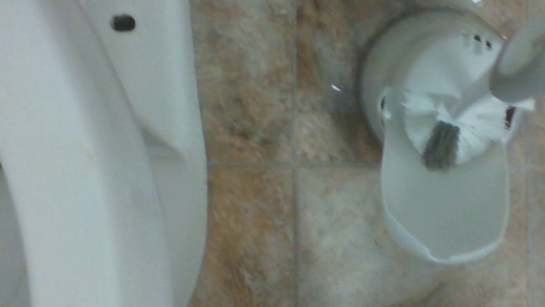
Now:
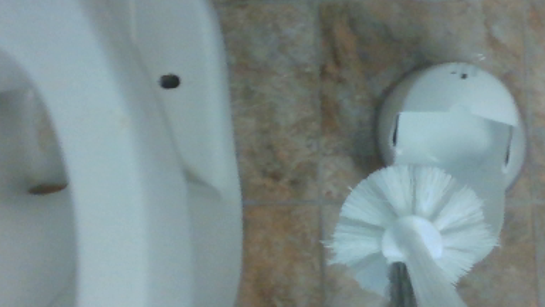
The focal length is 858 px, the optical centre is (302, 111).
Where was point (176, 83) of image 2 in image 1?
[131, 25]
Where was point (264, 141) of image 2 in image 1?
[232, 93]
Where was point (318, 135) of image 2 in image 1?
[293, 88]
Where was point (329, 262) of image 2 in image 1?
[304, 231]
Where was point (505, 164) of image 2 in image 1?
[508, 131]
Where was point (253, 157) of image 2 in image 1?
[219, 111]
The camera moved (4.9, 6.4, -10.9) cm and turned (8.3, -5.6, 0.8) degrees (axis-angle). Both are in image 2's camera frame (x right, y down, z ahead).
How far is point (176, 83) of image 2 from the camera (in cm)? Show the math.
In image 1: (131, 25)
Lens distortion: small
With the camera's turn undone = (131, 25) rotated by (-8.3, 5.6, -0.8) degrees = (217, 152)
Shift in y = 152 - 83 = 69 px
Pixels from centre = 152 - 111 = 41 px
Depth = (focal length * move down - pixels from centre * move ahead) / shift = (858 * 6.4 - 41 * (-10.9)) / 69 = (5491.2 - (-446.9)) / 69 = 5938.1 / 69 = 86.1 cm
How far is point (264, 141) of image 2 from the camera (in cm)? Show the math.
In image 1: (232, 93)
Lens distortion: small
With the camera's turn undone = (232, 93) rotated by (-8.3, 5.6, -0.8) degrees = (317, 218)
Shift in y = 218 - 141 = 77 px
Pixels from centre = 218 - 111 = 107 px
Depth = (focal length * move down - pixels from centre * move ahead) / shift = (858 * 6.4 - 107 * (-10.9)) / 77 = (5491.2 - (-1166.3)) / 77 = 6657.5 / 77 = 86.5 cm
